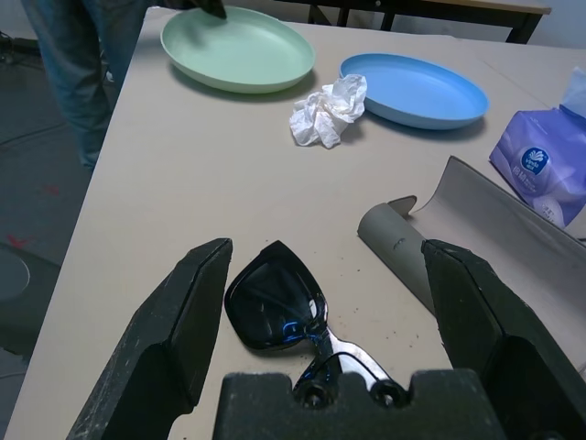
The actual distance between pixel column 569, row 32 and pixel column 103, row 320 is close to 199.9 centimeters.
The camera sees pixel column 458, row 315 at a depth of 9.5 centimeters.
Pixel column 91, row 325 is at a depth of 18.4 centimeters.
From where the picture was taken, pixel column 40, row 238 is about 101.8 centimeters away.
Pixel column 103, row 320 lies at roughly 18.7 centimeters from the camera.
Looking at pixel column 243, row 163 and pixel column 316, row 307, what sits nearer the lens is pixel column 316, row 307.
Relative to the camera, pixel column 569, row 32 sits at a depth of 150.2 centimeters.
